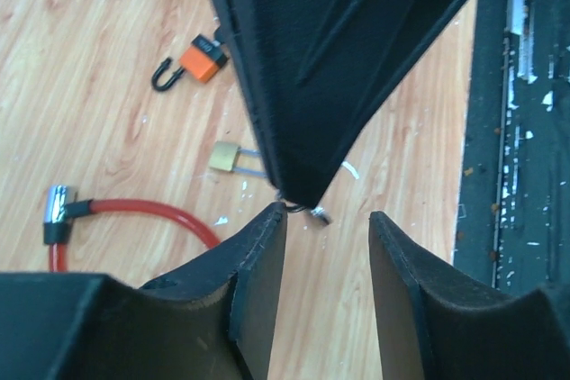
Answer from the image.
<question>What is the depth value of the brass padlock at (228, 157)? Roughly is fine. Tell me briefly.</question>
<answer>Estimated at 401 mm.</answer>
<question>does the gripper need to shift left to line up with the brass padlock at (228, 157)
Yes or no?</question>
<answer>yes</answer>
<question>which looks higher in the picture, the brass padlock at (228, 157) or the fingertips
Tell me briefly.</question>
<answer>The brass padlock at (228, 157) is higher in the picture.</answer>
